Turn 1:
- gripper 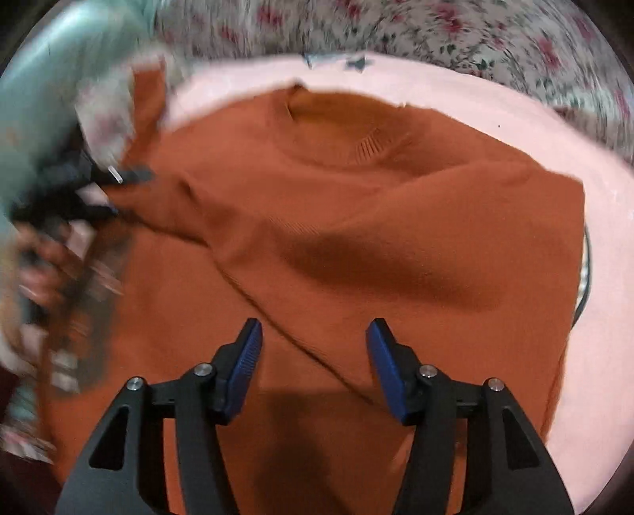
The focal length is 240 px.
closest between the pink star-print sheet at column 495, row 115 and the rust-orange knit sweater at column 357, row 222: the rust-orange knit sweater
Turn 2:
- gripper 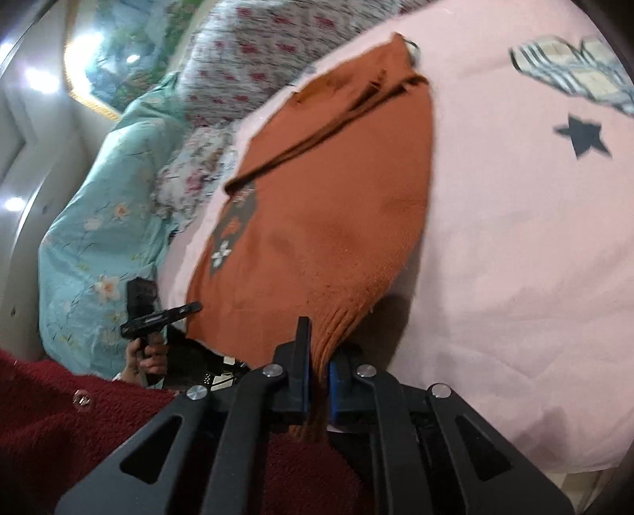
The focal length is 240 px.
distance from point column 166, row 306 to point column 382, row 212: 0.662 m
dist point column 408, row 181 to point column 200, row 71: 0.845 m
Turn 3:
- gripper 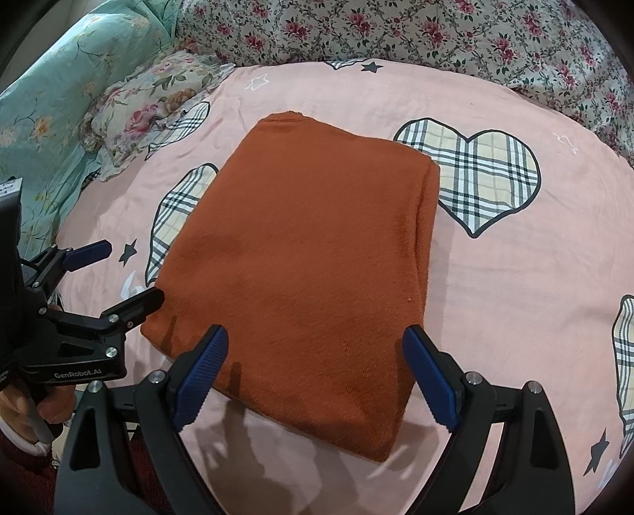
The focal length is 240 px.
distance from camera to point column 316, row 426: 0.123 m
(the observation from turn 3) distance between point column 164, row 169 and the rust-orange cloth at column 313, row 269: 0.382 m
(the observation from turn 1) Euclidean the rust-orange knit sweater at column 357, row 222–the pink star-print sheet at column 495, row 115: 0.225 m
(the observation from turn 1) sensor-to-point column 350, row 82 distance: 0.232 m
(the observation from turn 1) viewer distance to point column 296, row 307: 0.132 m
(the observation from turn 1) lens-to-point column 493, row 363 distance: 0.089 m
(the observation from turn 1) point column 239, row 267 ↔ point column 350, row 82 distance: 0.248 m
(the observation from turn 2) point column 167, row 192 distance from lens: 0.776 m
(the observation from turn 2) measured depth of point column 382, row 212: 0.164 m
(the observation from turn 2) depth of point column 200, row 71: 0.569 m
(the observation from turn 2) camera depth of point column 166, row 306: 0.598 m
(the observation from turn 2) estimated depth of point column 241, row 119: 0.778 m
